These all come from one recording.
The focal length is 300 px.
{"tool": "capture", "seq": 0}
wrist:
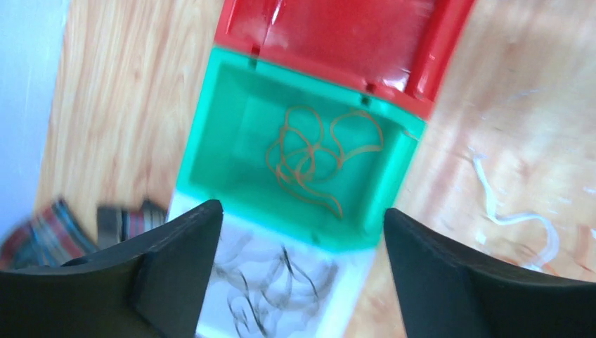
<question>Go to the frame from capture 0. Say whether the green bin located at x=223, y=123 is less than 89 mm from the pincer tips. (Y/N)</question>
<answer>N</answer>
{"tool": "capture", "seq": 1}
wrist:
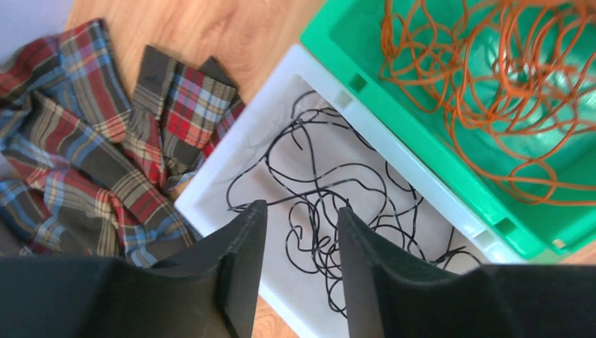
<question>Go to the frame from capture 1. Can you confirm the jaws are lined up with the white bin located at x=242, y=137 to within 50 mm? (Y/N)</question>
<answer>Y</answer>
